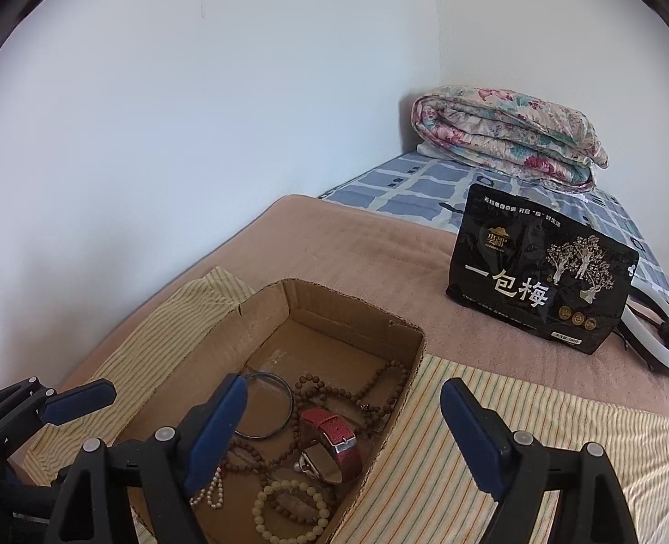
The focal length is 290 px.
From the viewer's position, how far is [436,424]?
0.714 feet

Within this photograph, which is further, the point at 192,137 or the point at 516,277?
the point at 192,137

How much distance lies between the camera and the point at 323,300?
11.43 inches

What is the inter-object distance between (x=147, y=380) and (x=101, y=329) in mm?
169

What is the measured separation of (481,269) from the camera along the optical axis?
1.003ft

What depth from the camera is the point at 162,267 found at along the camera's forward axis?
41.6 centimetres

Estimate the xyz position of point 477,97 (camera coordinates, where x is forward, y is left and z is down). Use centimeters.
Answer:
(75.1, -47.6, -61.1)

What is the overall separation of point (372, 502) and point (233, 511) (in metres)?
0.115

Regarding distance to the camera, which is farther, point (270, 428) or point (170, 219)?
point (170, 219)

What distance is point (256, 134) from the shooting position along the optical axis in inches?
19.36

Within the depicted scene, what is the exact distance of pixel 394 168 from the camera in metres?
0.882

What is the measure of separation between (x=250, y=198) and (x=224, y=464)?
47.1 cm

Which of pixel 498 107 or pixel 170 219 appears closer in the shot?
pixel 170 219

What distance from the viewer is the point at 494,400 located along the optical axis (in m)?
0.228

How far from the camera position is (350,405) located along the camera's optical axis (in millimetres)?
237

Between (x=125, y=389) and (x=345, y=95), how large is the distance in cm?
78.6

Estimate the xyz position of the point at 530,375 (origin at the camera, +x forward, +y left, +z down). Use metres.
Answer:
(0.245, -0.217, 0.109)

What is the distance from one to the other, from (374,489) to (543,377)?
0.222 meters

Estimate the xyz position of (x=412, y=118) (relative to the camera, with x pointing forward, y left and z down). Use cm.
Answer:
(91.2, -28.1, -57.3)

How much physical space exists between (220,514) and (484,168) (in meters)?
1.128

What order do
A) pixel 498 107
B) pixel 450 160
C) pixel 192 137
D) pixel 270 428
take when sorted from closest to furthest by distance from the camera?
pixel 270 428
pixel 192 137
pixel 498 107
pixel 450 160

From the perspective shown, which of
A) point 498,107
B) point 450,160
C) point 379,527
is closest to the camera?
point 379,527

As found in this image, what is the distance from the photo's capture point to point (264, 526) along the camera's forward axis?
14.7 cm
